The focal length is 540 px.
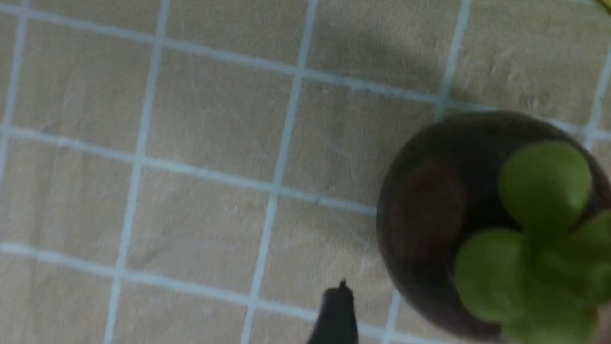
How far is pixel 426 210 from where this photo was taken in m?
0.14

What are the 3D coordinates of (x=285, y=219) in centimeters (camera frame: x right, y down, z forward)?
(-0.7, 1.7, 19.1)

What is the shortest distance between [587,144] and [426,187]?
7.7cm

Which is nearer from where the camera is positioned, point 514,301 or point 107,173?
point 514,301

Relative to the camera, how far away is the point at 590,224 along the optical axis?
0.12 m

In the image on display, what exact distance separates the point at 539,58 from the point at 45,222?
18.1 centimetres

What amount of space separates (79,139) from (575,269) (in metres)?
0.16

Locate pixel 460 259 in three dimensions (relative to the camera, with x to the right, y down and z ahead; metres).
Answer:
(0.037, 0.021, 0.129)

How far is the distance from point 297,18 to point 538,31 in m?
0.08

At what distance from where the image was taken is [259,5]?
189 millimetres

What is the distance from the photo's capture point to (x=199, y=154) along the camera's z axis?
192 mm

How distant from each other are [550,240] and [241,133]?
0.11 meters

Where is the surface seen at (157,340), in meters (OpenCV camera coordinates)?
(-0.054, 0.062, 0.196)

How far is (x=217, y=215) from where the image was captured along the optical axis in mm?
193

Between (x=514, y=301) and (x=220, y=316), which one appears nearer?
(x=514, y=301)

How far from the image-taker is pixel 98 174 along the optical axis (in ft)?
0.64

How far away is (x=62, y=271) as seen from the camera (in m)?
0.20

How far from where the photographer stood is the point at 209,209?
193 millimetres

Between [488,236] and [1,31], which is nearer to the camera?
[488,236]

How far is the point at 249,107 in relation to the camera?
19.1 cm

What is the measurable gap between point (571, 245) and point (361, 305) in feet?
0.28
